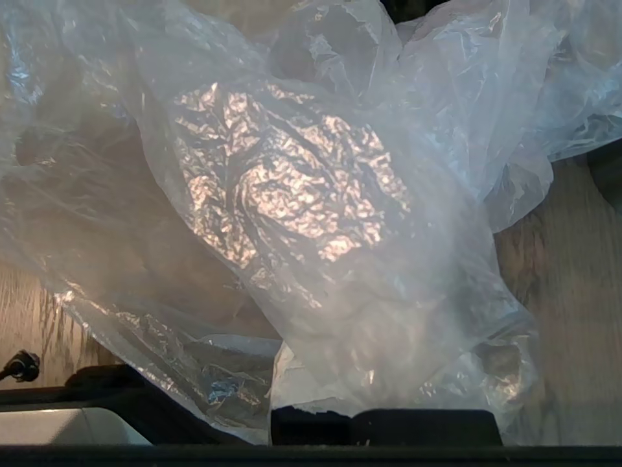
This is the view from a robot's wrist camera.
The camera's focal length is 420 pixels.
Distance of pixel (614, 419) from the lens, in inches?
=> Approximately 22.3 inches.
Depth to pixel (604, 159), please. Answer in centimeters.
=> About 59.6 centimeters from the camera.
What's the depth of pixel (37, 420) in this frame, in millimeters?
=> It's 383 millimeters away.
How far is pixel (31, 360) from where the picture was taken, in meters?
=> Its depth is about 0.518 meters.
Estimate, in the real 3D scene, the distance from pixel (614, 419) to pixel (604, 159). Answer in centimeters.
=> Around 37.1 centimeters, point to point.
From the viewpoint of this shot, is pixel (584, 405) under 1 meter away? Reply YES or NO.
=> YES
